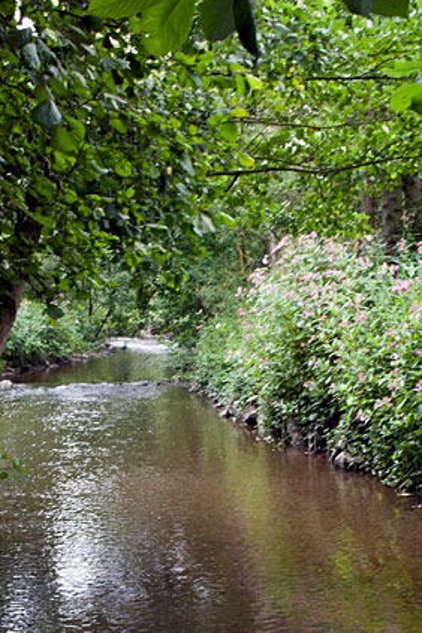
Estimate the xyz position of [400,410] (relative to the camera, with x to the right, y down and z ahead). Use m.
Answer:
(2.11, 1.06, 8.10)

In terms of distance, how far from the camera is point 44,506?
27.6 ft

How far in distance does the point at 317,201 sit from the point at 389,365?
3.63 m

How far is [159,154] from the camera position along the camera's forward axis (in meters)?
3.10

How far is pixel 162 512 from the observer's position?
8122mm

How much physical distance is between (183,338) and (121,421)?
370 inches

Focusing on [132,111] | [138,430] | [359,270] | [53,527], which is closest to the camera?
[132,111]

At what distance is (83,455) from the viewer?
11537 millimetres

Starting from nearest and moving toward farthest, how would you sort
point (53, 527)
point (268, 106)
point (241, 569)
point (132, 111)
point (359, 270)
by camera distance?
point (132, 111) → point (268, 106) → point (241, 569) → point (53, 527) → point (359, 270)

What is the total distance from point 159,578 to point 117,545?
1093 millimetres

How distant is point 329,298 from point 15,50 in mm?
9595

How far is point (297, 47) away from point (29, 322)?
2532 centimetres

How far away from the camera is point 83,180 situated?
286 cm

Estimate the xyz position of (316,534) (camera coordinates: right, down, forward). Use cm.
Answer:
(105, 217, 704)

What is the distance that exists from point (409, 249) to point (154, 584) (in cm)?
920

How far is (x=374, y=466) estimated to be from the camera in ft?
30.3

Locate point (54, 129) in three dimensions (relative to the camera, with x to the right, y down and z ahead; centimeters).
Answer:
(-41, -48, 194)

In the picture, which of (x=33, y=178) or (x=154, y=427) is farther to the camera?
(x=154, y=427)

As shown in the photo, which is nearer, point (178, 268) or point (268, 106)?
point (178, 268)

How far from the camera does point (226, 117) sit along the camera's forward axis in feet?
11.9

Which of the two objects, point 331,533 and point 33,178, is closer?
point 33,178

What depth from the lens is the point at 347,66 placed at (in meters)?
4.92

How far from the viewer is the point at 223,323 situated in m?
19.1
